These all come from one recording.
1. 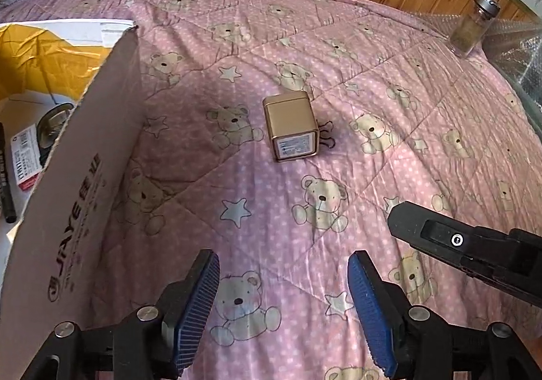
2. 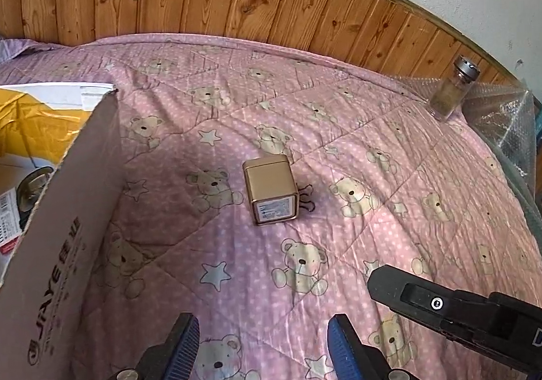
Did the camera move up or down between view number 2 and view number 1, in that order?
Down.
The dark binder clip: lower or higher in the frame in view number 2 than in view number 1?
Lower.
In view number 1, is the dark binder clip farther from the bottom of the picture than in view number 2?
Yes.
